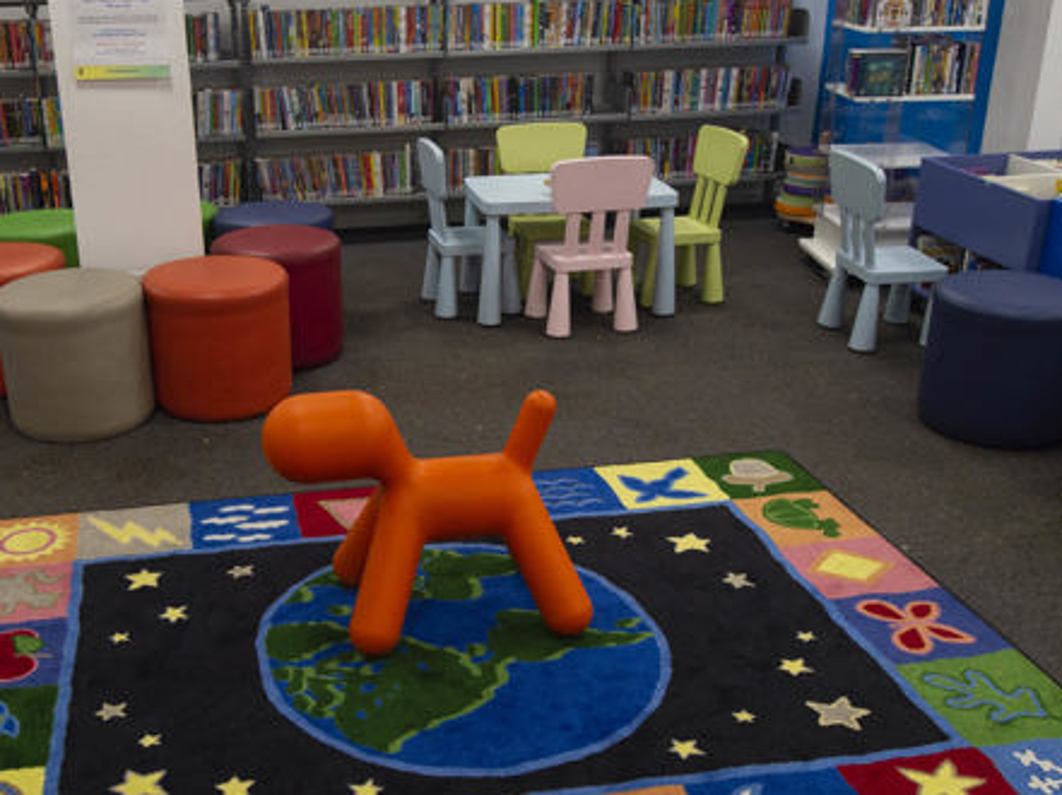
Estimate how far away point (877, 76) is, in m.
6.270
